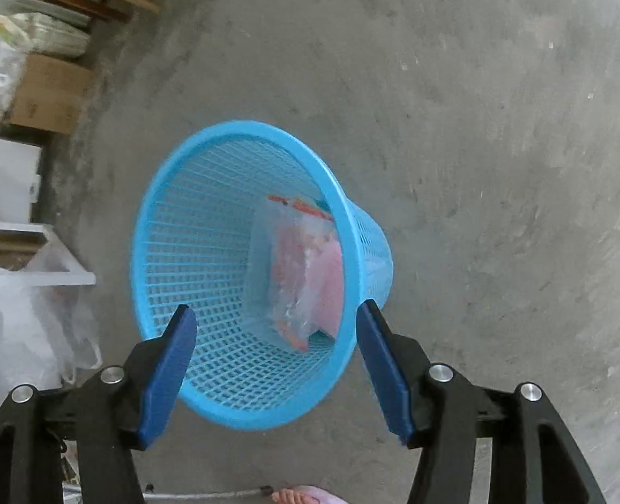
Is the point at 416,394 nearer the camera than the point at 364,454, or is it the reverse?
point at 416,394

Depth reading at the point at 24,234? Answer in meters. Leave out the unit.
1.082

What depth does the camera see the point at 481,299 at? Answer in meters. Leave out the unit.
0.333

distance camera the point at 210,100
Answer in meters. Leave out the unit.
0.548

